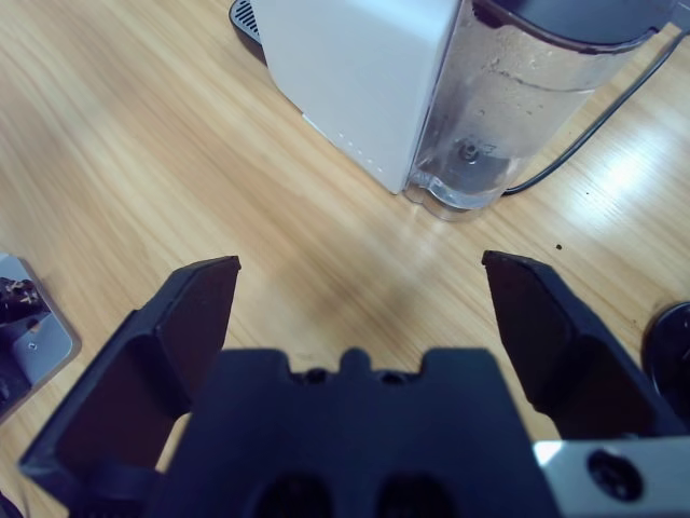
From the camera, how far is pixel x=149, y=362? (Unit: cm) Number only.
7.5
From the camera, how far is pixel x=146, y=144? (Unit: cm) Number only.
30.0
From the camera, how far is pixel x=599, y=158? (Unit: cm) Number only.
30.4
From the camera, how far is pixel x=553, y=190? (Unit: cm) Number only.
29.4
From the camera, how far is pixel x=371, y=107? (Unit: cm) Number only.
22.1
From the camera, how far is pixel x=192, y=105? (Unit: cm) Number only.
31.4
